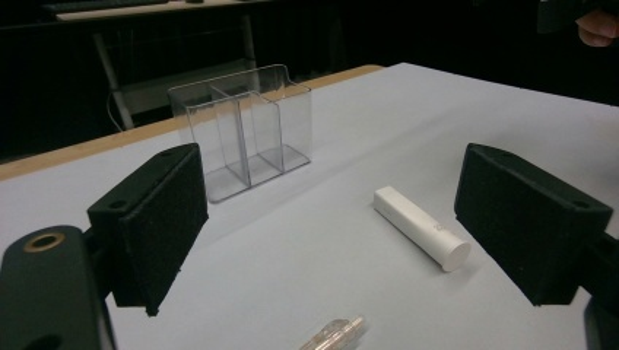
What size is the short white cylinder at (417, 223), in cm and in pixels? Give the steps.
True size ≈ 9.1 cm
Edge pixels: (379, 189), (462, 263)
Apparent size = √((462 − 379)² + (263 − 189)²) = 111 px
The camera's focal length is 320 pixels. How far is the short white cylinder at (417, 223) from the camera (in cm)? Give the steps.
Depth = focal length × true size / apparent size = 320 × 9.1 / 111 = 26.2 cm
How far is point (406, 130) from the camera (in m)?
0.441
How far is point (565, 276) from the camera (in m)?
0.071
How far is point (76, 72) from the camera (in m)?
1.458
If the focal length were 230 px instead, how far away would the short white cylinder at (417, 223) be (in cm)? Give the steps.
Depth = focal length × true size / apparent size = 230 × 9.1 / 111 = 18.9 cm
